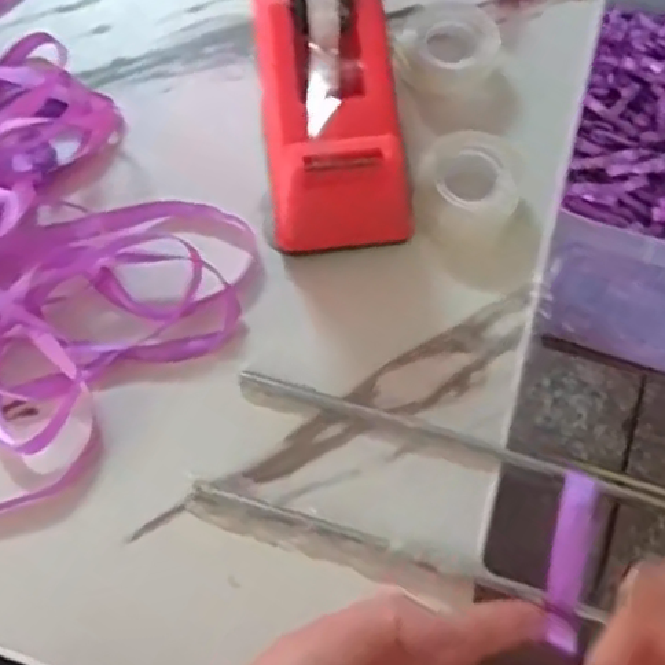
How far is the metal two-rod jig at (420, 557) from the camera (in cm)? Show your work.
Edges: (192, 486), (604, 620)
True span: about 17.3 cm
Span in the image = sqrt((604 - 192)^2 + (620 - 486)^2) = 433 px
Focal length: about 860 px
Depth = focal length * true span / span in the image = 860 * 17.3 / 433 = 34.4 cm
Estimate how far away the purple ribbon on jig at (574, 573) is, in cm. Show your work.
Edges: (582, 475), (556, 649)
True span: about 6.7 cm
Span in the image = sqrt((582 - 556)^2 + (649 - 475)^2) = 176 px
Depth = focal length * true span / span in the image = 860 * 6.7 / 176 = 32.7 cm
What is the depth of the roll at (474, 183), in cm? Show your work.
Edges: (468, 131), (468, 248)
True span: about 5.3 cm
Span in the image = 248 - 131 = 117 px
Depth = focal length * true span / span in the image = 860 * 5.3 / 117 = 39.0 cm
